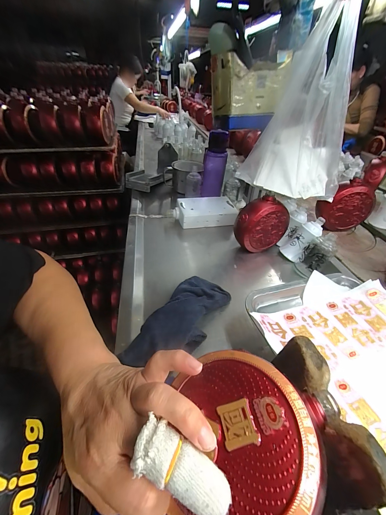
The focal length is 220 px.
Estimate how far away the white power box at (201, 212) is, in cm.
70.1
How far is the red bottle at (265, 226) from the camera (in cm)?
56.8
